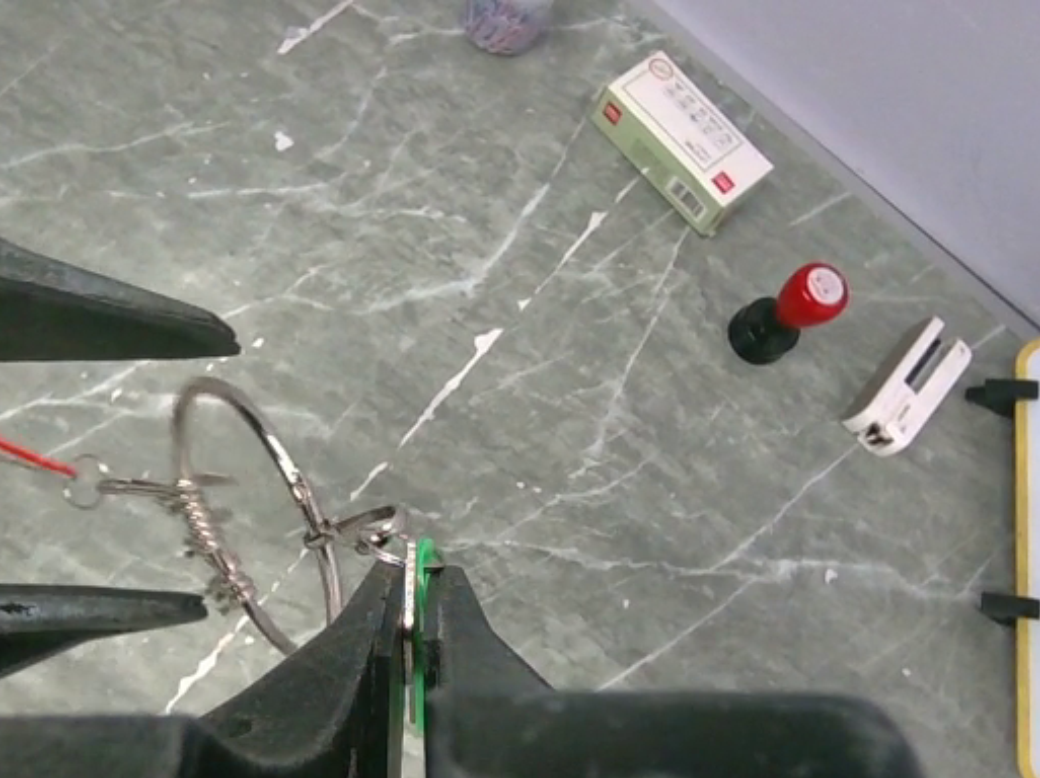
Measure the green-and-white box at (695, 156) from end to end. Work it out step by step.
True span ~ 11.2 cm
Edges: (620, 78), (739, 202)
Apparent span = sqrt((739 - 620)**2 + (202 - 78)**2) = 172 px
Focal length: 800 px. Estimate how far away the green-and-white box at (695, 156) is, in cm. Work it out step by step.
Distance from the camera = focal length * true span / apparent span = 800 * 11.2 / 172 = 52.1 cm
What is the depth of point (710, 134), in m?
0.516
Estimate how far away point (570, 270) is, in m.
0.514
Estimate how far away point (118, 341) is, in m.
0.171
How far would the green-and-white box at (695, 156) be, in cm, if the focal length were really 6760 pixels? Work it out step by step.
Distance from the camera = focal length * true span / apparent span = 6760 * 11.2 / 172 = 440.2 cm
